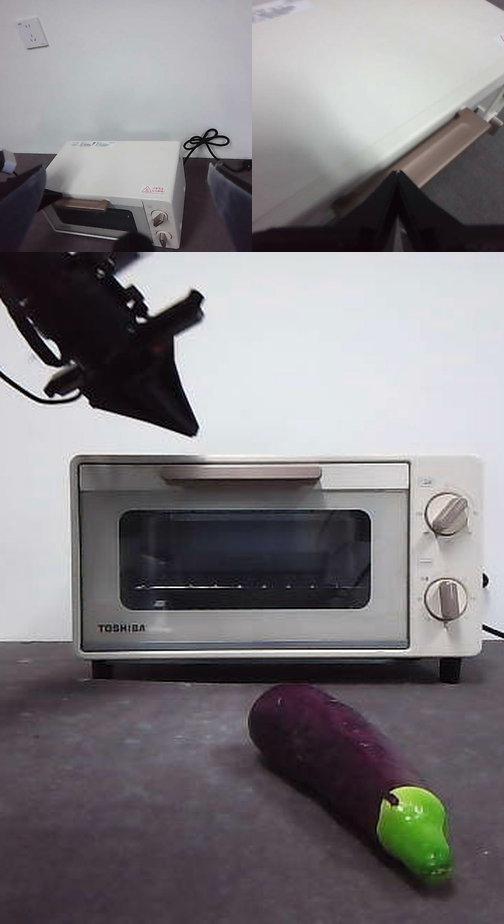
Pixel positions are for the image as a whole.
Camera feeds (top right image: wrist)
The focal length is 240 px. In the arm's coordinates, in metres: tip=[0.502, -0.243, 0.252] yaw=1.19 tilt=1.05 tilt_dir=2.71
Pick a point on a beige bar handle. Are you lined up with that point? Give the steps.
Beige bar handle: pixel (436, 156)
Where the gripper would land if lowered straight down: (395, 205)
Error right in the picture ≈ 0.030 m
Error up in the picture ≈ 0.042 m
Picture right, in the arm's axes = (cos(yaw), sin(yaw)) = (cos(1.19), sin(1.19)) = (0.372, 0.928)
Picture up, in the arm's axes = (-sin(yaw), cos(yaw)) = (-0.928, 0.372)
Move = error right · picture right + error up · picture up = 0.030 · (0.372, 0.928) + 0.042 · (-0.928, 0.372) = (-0.028, 0.043) m
Goal = tip + move = (0.502, -0.243) + (-0.028, 0.043) = (0.474, -0.200) m
Length of the move = √((-0.028)² + 0.043²) = 0.051 m
Lined up (within 0.02 m)? 0.051 ≥ 0.02, so no
